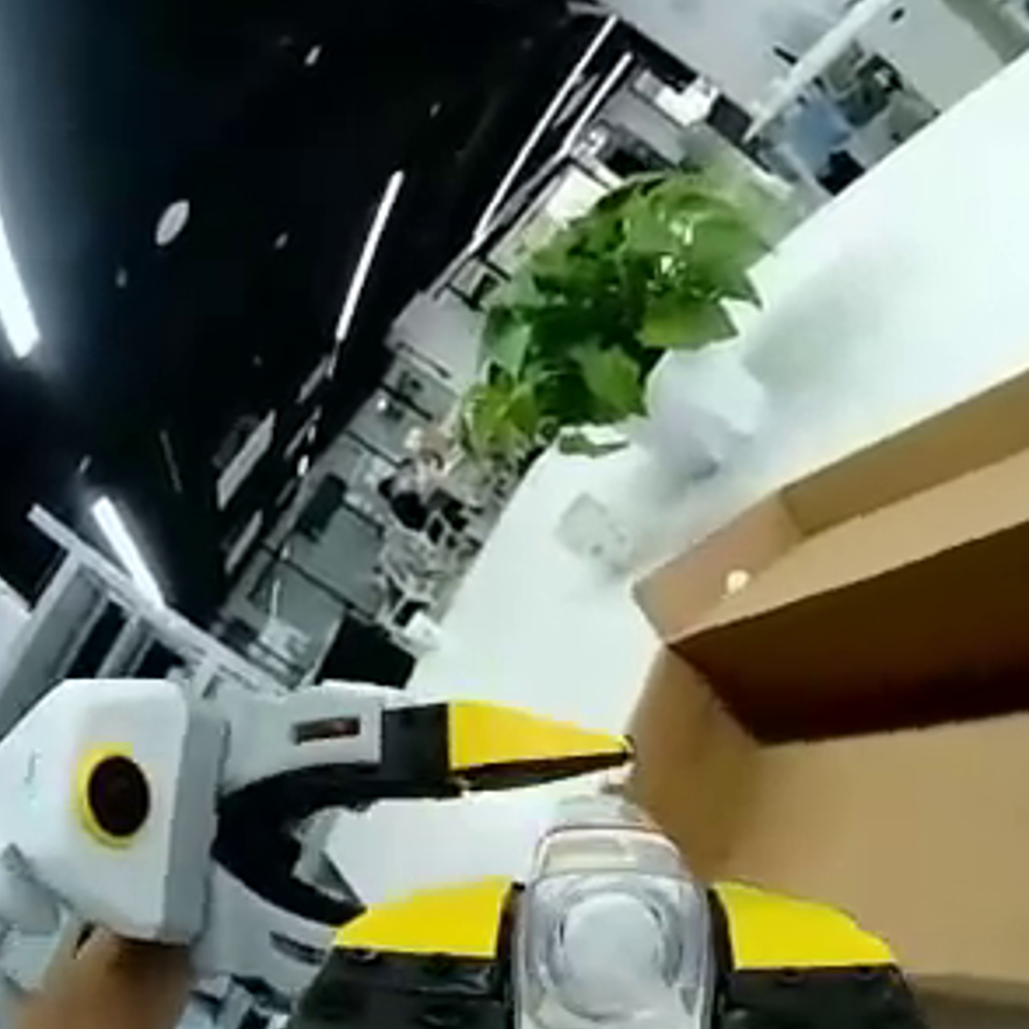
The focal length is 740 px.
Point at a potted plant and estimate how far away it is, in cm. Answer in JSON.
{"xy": [638, 281], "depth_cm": 68.1}
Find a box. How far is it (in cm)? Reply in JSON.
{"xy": [936, 701], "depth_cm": 33.2}
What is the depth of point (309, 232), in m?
4.182
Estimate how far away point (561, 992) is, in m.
0.093
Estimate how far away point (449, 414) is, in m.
5.521
